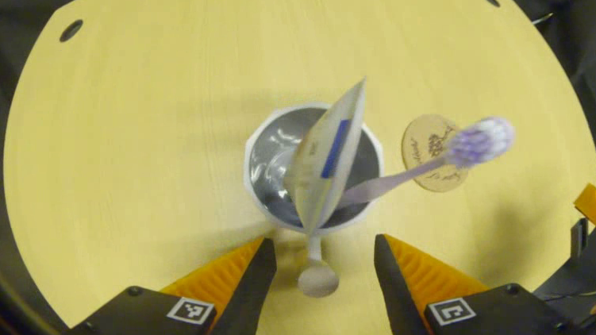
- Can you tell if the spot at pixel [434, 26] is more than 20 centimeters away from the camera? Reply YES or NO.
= YES
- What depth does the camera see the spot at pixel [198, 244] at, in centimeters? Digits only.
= 23.7
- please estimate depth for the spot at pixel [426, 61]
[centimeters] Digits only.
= 29.8
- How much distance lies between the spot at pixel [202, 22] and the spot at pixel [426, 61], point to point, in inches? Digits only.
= 13.2
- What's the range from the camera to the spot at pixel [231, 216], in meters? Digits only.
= 0.245
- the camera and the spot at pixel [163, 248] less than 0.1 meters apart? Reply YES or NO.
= NO
